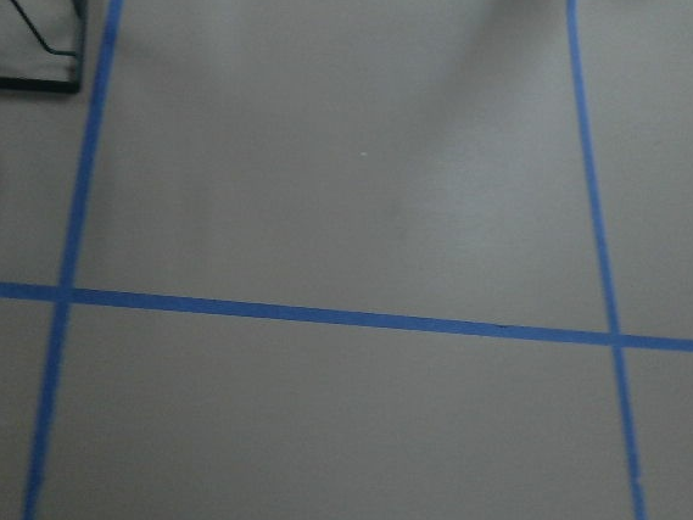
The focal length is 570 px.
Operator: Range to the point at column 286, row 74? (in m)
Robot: 0.452 metres
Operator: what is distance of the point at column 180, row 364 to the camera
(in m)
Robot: 0.371 metres
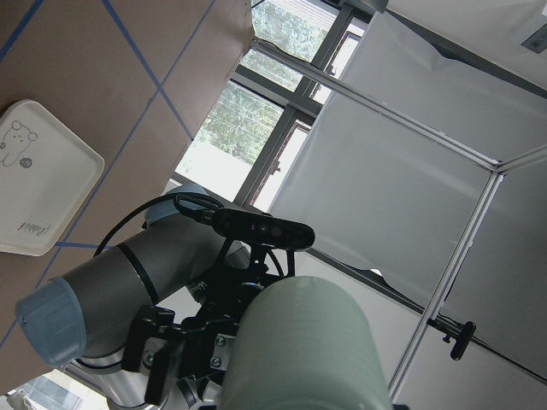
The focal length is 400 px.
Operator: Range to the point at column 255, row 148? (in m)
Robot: 2.765 metres
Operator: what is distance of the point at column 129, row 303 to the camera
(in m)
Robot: 0.375 metres
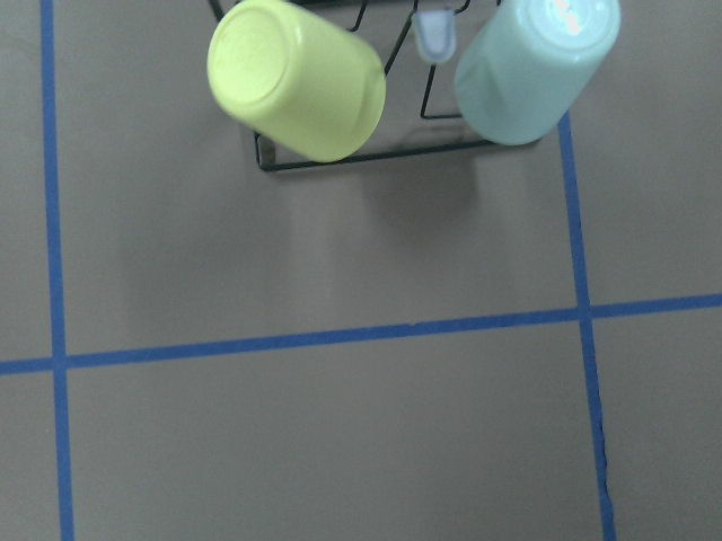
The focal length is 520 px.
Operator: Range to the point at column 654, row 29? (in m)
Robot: 0.425 metres
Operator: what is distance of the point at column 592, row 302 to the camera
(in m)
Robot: 0.409 metres
